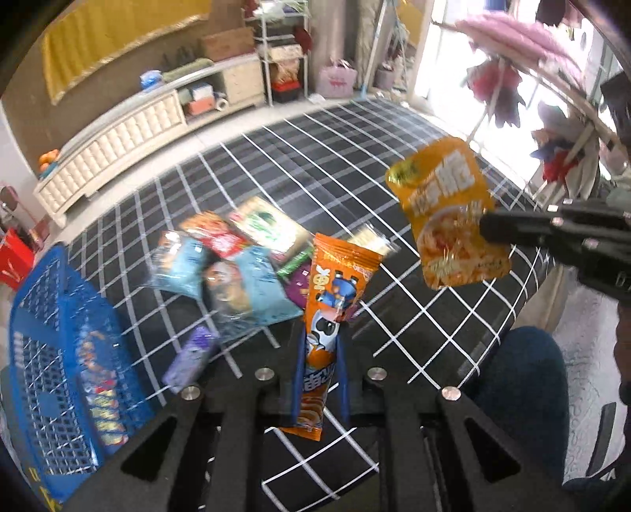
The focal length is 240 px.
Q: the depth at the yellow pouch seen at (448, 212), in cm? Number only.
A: 11.3
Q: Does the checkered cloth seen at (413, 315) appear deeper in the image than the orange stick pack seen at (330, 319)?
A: yes
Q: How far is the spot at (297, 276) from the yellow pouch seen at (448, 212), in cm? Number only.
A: 18.2
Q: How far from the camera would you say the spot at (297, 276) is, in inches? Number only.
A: 10.4
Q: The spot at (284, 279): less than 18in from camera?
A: yes
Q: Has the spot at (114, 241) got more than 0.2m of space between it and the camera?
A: yes
